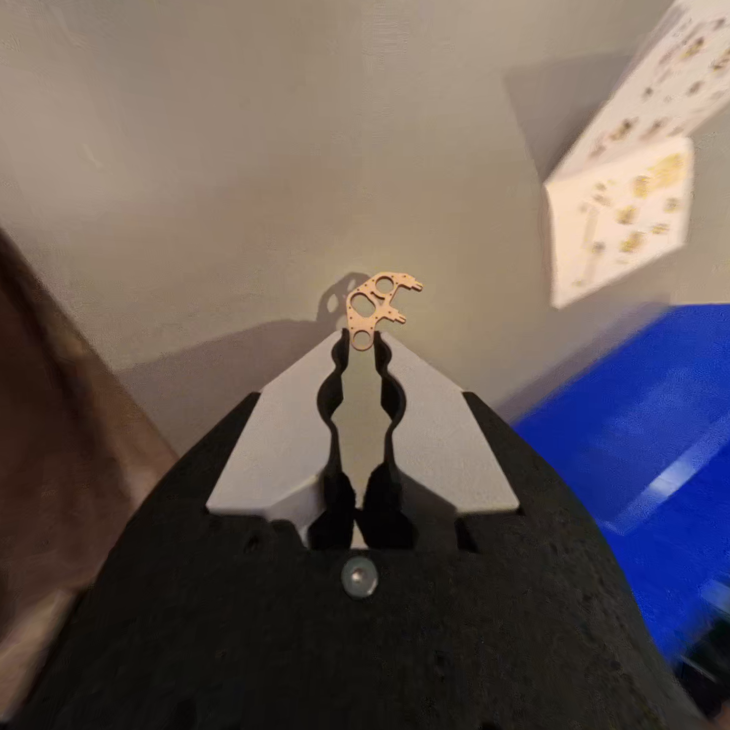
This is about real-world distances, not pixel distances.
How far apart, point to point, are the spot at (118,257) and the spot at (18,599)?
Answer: 8.0 inches
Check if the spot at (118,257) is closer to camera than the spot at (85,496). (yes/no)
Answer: Yes
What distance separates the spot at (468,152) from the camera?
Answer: 7.2 inches
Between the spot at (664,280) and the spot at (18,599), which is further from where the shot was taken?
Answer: The spot at (664,280)
